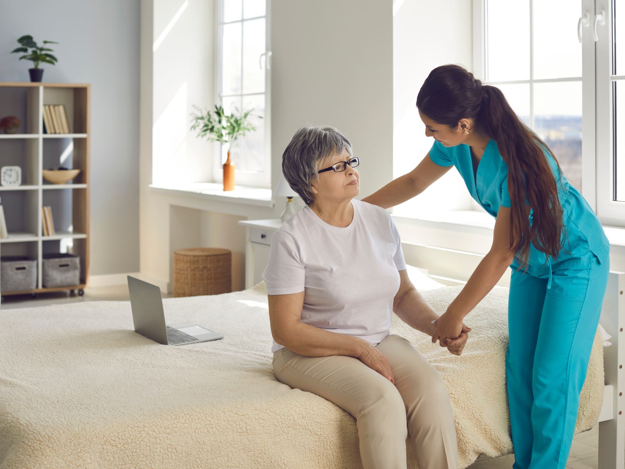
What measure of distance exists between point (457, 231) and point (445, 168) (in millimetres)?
831

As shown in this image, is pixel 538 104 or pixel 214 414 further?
pixel 538 104

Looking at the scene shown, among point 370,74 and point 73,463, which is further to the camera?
point 370,74

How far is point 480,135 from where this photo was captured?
1954mm

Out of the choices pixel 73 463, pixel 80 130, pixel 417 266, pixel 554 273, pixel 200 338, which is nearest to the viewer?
pixel 73 463

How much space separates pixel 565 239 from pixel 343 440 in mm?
804

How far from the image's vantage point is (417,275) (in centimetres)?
282

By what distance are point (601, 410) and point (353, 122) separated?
1.96 m

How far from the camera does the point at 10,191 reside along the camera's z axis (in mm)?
5246

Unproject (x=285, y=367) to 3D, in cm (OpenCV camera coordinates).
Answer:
(-7, 36, 190)

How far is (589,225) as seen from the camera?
1.99 meters

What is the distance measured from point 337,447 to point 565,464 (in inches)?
31.0

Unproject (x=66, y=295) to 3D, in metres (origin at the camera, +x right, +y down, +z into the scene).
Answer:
(-1.81, 0.45, 5.24)

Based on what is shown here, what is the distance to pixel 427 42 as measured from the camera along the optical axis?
11.4ft

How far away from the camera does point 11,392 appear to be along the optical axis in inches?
70.1

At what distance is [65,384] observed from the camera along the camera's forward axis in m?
1.86

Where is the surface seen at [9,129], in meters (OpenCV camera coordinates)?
(-2.12, -0.73, 4.97)

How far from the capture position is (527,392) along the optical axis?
2062 mm

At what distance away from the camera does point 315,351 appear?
1833mm

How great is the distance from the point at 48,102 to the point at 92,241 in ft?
3.64

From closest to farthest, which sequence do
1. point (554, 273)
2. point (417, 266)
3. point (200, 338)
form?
point (554, 273) < point (200, 338) < point (417, 266)

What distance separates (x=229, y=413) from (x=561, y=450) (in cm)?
93

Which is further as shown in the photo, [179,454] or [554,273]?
[554,273]
